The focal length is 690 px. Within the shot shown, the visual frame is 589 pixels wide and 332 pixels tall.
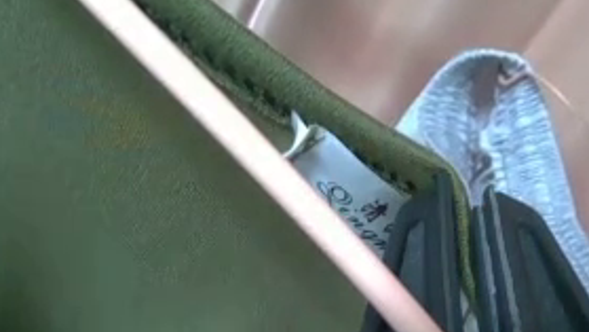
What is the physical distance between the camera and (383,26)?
0.704 metres

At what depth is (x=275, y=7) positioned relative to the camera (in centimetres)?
74.0

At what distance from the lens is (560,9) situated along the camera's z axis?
587mm

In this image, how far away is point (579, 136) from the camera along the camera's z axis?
0.623 metres

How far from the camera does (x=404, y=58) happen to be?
695 millimetres

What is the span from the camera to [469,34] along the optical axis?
648 millimetres
